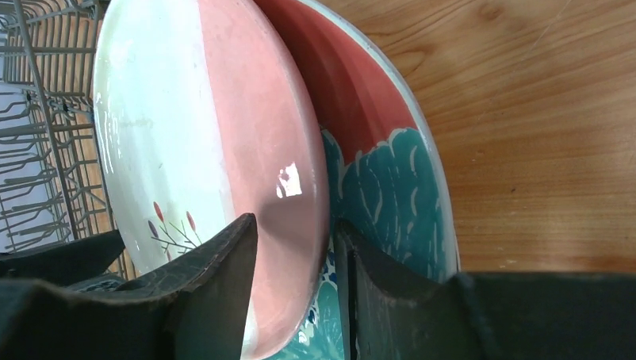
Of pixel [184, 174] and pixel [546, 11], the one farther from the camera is pixel [184, 174].
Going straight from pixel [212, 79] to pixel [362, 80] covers 7.6 cm.
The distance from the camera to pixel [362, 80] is 11.2 cm.
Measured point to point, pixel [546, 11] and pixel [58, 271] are 34.1 cm apart.
